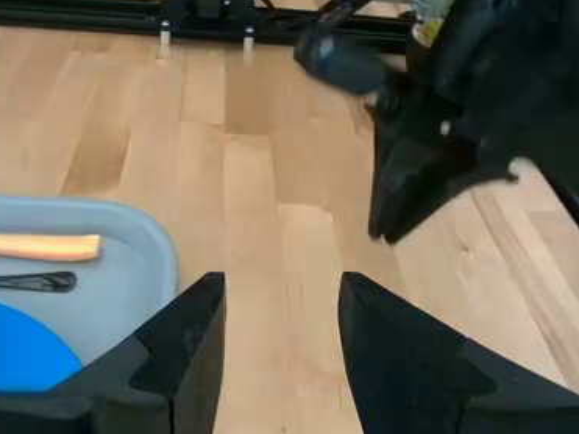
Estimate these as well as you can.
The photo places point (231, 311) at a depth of fifteen inches.
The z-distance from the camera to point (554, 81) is nine inches.
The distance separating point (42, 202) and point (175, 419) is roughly fourteen inches.
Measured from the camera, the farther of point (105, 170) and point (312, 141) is point (312, 141).
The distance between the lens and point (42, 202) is fifteen inches.
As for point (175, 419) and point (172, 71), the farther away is point (172, 71).
